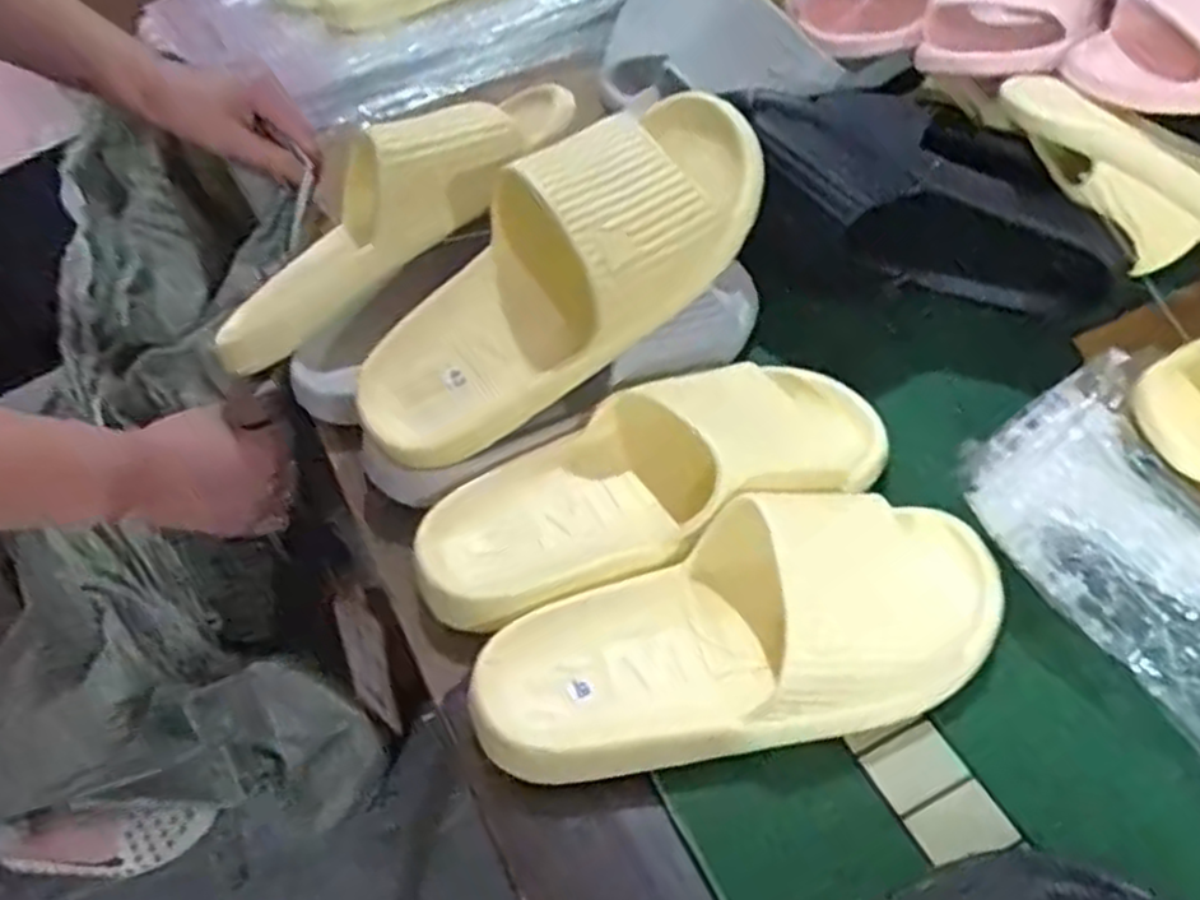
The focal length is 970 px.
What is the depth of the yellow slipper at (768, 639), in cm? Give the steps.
Opposite edges: (468, 682), (1002, 582)
Physical span across the view ≈ 24.6 cm
Apparent span = √((1002 - 468)² + (682 - 582)²) = 543 px
Distance from the camera = focal length × physical span / apparent span = 970 × 24.6 / 543 = 43.9 cm
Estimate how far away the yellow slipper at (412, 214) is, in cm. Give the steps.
Opposite edges: (216, 352), (571, 92)
Physical span across the view ≈ 26.6 cm
Apparent span = √((571 - 216)² + (352 - 92)²) = 440 px
Distance from the camera = focal length × physical span / apparent span = 970 × 26.6 / 440 = 58.6 cm
